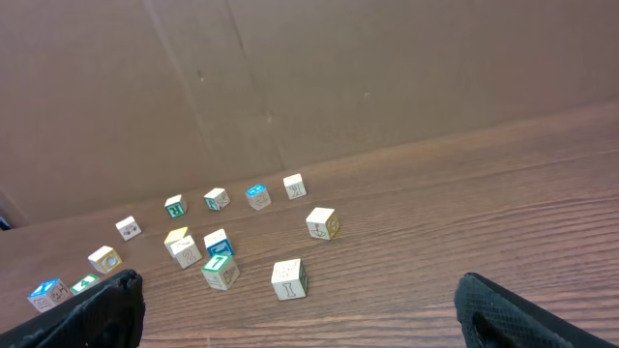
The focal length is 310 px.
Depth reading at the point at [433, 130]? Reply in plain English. 59.5cm or so.
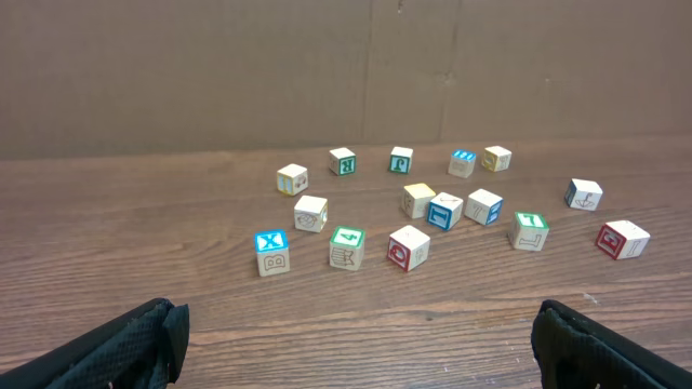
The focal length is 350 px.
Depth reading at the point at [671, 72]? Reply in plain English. 68.1cm or so.
